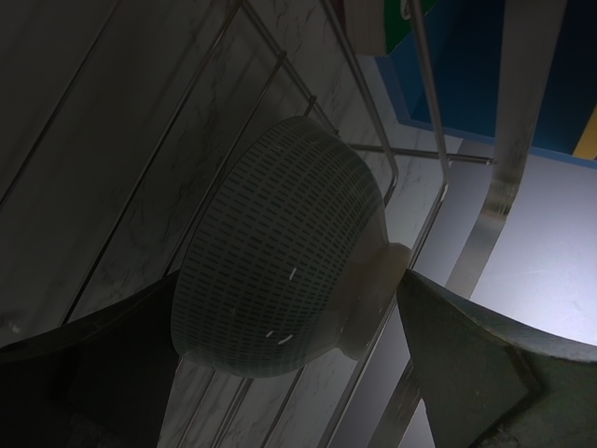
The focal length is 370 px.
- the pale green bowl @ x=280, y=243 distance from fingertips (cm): 5
